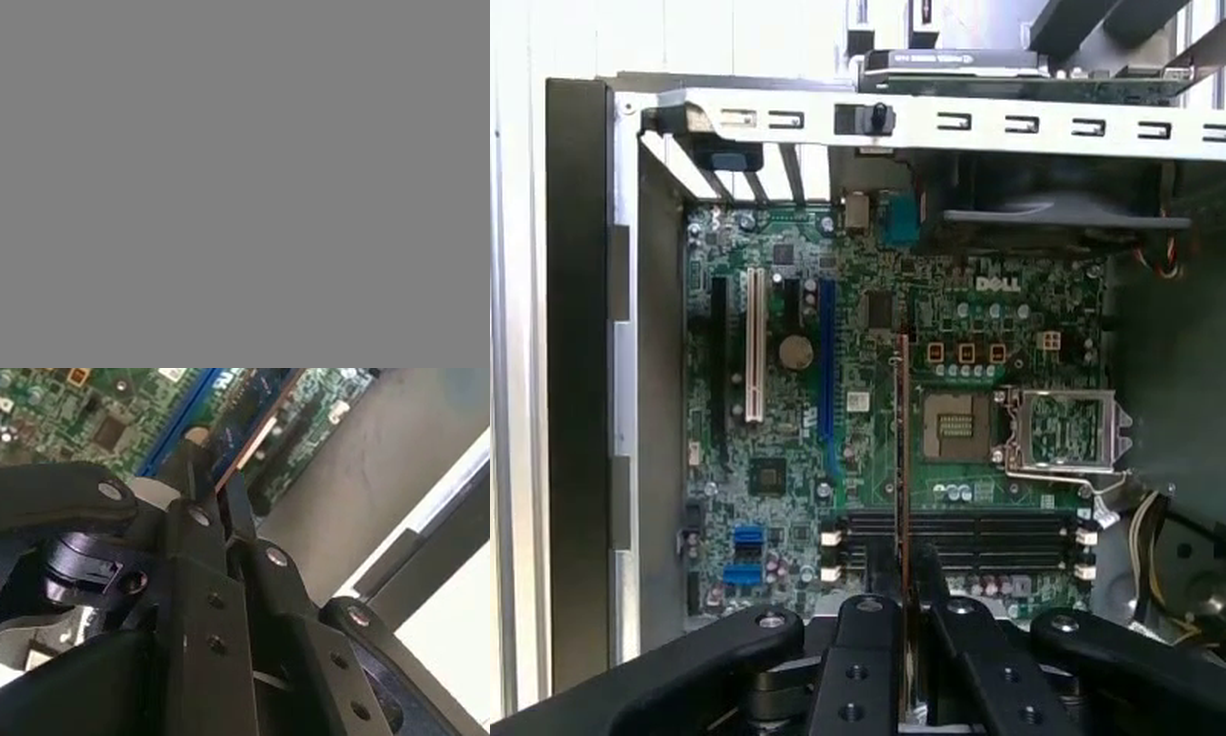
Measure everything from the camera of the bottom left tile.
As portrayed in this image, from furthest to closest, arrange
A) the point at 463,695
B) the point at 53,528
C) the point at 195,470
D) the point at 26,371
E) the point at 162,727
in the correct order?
the point at 463,695 → the point at 26,371 → the point at 195,470 → the point at 53,528 → the point at 162,727

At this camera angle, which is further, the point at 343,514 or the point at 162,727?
the point at 343,514

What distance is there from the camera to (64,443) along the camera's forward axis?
0.350 meters

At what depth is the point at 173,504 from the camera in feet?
0.413

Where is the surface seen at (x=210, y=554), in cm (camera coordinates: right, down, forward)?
(-0.7, 0.0, 11.0)

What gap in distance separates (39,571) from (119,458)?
10.49 inches

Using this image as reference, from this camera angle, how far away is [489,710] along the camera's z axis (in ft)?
1.754

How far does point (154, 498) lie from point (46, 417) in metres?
0.241

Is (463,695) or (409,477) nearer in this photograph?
(409,477)

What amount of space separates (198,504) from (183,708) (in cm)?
6.5

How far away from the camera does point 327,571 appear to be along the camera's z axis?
0.301 meters

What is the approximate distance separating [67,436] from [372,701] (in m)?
0.301

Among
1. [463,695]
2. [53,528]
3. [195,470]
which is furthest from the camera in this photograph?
[463,695]

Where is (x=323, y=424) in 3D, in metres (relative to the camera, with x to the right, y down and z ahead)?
(0.046, -0.075, 0.356)

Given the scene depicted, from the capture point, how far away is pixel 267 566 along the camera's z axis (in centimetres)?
12.1

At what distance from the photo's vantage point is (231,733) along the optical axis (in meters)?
0.071

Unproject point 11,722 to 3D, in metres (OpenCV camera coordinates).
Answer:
(-0.026, 0.019, 0.065)

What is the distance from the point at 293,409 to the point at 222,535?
0.805ft

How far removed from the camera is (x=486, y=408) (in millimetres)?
251

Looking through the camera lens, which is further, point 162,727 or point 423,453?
point 423,453

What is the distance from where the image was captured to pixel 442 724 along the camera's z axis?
0.101 m

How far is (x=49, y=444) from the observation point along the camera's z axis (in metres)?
0.350

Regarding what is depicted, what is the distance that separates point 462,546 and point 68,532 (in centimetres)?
16.1
